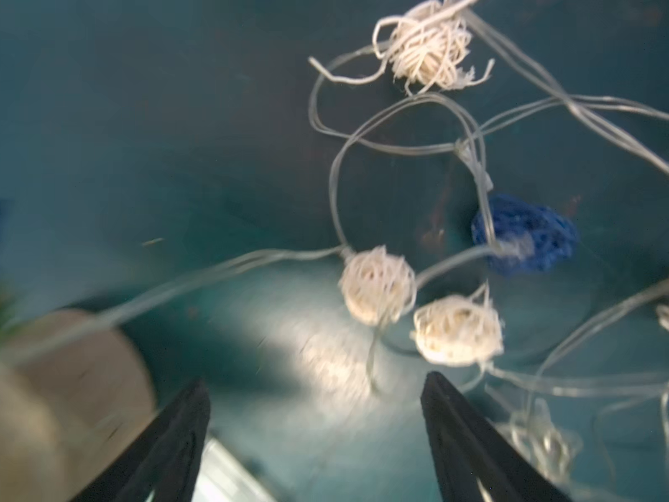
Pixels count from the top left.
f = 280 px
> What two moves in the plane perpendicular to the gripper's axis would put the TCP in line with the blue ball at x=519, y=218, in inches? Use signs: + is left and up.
[-3.3, 1.6]
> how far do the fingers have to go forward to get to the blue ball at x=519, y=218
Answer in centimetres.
4.9
